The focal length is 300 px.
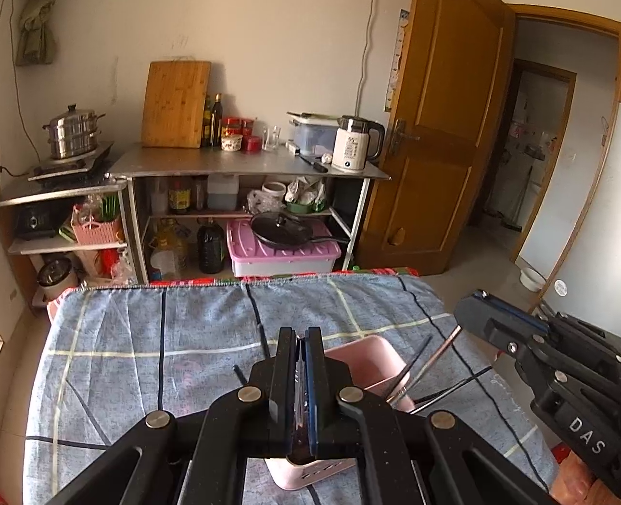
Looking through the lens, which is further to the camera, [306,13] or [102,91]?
[306,13]

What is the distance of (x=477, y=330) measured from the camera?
0.129 metres

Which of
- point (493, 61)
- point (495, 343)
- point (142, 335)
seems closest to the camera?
point (495, 343)

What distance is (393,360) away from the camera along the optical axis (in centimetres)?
29.8

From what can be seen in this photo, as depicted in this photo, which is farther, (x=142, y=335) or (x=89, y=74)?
(x=89, y=74)

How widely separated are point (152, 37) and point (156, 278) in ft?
4.009

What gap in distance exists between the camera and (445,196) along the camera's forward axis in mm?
1626

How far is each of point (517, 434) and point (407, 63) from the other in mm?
1409

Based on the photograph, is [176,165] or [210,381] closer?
[210,381]

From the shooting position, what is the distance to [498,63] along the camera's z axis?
1191 millimetres

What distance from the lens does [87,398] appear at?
0.285 meters

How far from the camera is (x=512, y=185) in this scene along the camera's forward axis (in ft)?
9.935

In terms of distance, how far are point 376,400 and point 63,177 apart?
4.254ft

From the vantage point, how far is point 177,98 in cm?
116.4

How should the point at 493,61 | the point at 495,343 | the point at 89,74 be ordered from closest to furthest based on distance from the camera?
1. the point at 495,343
2. the point at 89,74
3. the point at 493,61

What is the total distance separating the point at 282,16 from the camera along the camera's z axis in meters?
1.130

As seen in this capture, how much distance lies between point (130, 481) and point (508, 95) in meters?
3.534

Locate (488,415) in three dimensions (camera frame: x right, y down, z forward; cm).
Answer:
(29.2, 26.1, 36.2)

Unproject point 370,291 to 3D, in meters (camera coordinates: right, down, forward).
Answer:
(0.122, 0.080, 0.595)

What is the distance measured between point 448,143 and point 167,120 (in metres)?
1.453

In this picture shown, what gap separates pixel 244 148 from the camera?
1.360 metres

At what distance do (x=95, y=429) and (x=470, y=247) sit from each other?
9.565 feet

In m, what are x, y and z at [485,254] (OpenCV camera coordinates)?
(1.668, 0.015, 2.469)
